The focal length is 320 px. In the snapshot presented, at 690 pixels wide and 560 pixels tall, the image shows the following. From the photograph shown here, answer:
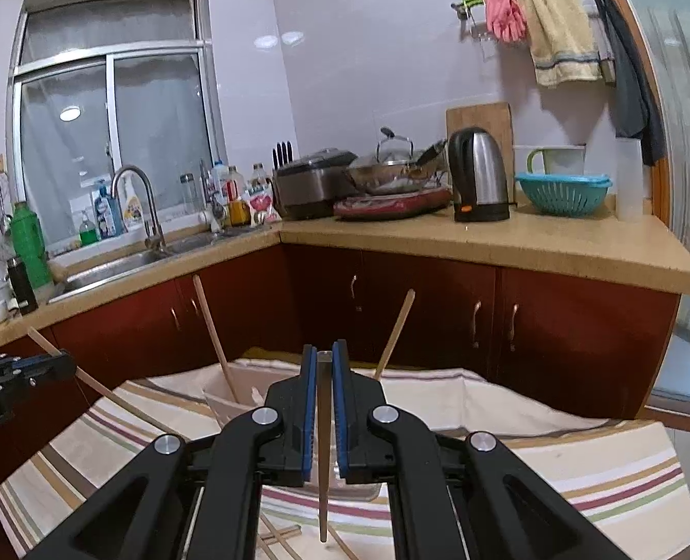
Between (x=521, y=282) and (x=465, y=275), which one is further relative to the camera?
(x=465, y=275)

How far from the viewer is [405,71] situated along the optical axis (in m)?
1.066

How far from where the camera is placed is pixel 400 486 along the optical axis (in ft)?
0.189

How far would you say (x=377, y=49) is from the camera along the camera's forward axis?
110.2 cm

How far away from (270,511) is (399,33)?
4.939ft

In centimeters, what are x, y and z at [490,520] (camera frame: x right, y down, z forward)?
(3.2, 5.0, 4.7)

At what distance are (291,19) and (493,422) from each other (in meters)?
2.023

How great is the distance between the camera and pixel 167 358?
31.36 inches

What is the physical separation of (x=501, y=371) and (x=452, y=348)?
0.126 meters

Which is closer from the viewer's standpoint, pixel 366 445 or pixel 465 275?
pixel 366 445

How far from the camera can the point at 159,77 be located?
1232mm

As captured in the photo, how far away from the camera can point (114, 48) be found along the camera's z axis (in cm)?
91.0

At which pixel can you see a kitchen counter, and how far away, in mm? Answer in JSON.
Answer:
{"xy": [502, 242], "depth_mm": 526}

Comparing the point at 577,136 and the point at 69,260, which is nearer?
the point at 577,136

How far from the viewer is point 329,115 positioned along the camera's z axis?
1.436 meters

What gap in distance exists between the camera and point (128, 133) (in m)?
1.183

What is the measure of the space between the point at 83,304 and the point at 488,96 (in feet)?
4.608

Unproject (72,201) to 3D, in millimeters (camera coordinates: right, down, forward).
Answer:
(-1271, -371, 1037)

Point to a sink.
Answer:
(116, 268)
